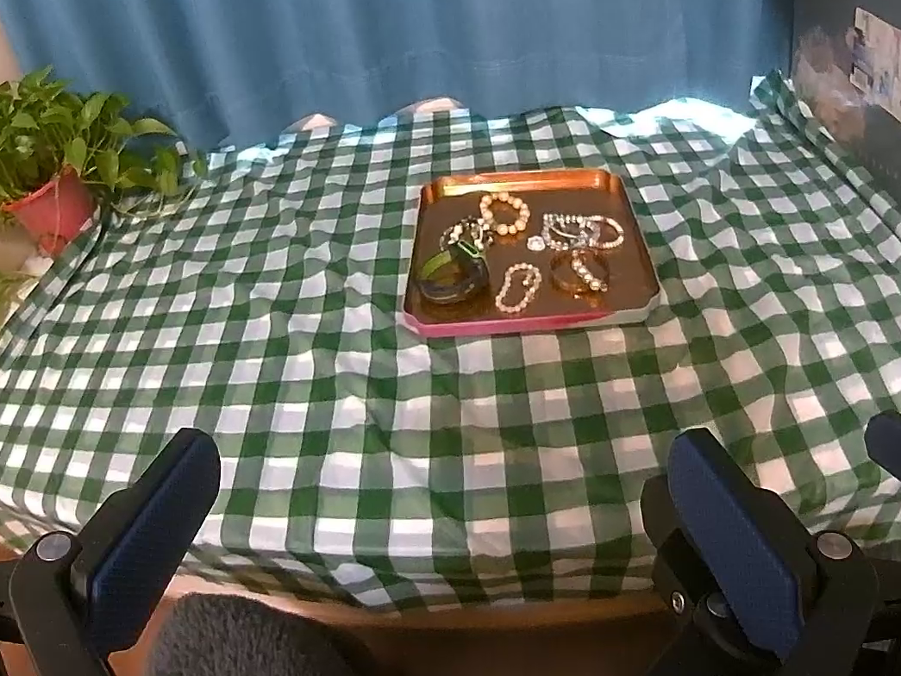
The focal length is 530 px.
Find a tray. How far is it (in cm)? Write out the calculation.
Position in the image: (579, 188)
Edges: (411, 259), (644, 244)
Apparent size = √((644 - 411)² + (259 - 244)²) = 233 px
Physical size ≈ 26.1 cm
Depth = focal length · physical size / apparent size = 530 · 26.1 / 233 = 59.4 cm
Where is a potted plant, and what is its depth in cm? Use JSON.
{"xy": [39, 157], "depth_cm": 61.6}
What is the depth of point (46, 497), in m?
0.399
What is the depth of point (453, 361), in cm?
47.5
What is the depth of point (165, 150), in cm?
77.0
